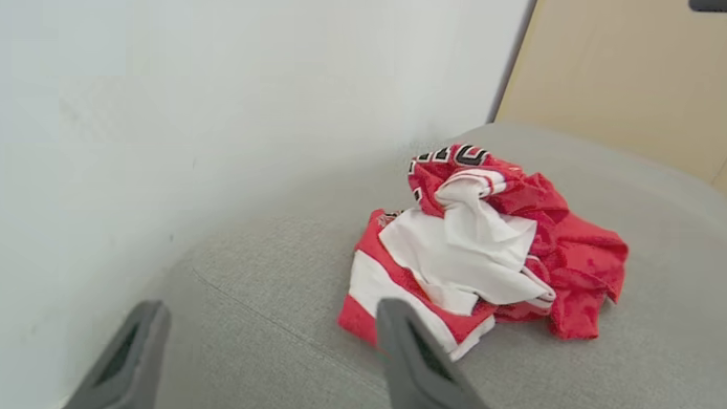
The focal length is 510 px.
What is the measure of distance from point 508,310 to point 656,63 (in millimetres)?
1179

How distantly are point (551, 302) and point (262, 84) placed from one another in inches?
18.48

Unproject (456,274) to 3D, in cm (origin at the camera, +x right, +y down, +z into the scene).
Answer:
(7.3, 5.6, 42.6)

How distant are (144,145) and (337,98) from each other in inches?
15.80

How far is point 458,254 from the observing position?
1.392ft

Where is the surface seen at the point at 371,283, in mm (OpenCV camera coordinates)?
(6, 64, 422)

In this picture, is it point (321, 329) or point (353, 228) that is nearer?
point (321, 329)

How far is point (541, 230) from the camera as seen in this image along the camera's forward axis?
460 mm

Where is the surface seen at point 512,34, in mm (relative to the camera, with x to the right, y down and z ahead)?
(394, -457, 1557)

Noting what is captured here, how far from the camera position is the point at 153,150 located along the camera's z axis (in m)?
0.576

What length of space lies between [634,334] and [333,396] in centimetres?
27.2

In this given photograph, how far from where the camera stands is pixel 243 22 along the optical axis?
63.9 cm

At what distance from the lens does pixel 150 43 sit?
52.6cm

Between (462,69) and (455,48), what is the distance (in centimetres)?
10.3

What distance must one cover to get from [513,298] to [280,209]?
285 millimetres

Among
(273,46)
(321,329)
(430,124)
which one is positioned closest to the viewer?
(321,329)

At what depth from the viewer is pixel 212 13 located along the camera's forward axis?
58.8 cm

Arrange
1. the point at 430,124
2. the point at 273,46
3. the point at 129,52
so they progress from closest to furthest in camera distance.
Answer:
1. the point at 129,52
2. the point at 273,46
3. the point at 430,124

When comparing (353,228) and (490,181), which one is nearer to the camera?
(490,181)

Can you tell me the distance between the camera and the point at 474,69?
1422 millimetres

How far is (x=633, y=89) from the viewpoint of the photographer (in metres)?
1.430

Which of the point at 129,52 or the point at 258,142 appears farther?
the point at 258,142

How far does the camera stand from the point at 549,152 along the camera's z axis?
95.3 cm
